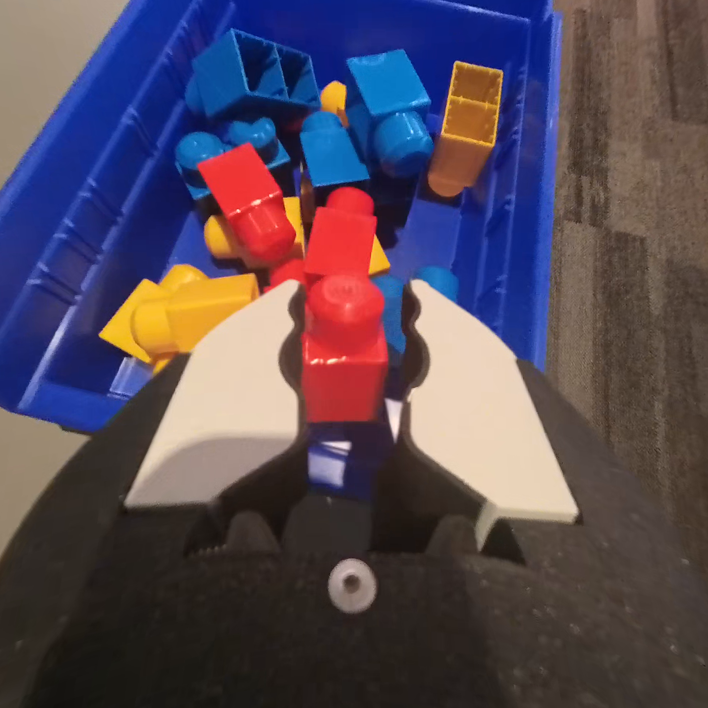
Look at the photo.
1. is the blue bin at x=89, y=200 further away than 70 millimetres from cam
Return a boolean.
true
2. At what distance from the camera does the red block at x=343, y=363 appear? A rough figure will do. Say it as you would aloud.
one hundred twenty-eight millimetres
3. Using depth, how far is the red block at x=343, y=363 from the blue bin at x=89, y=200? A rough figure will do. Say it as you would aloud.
one hundred fifty-three millimetres
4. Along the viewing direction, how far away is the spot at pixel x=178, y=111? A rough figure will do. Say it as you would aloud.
two hundred twenty-one millimetres
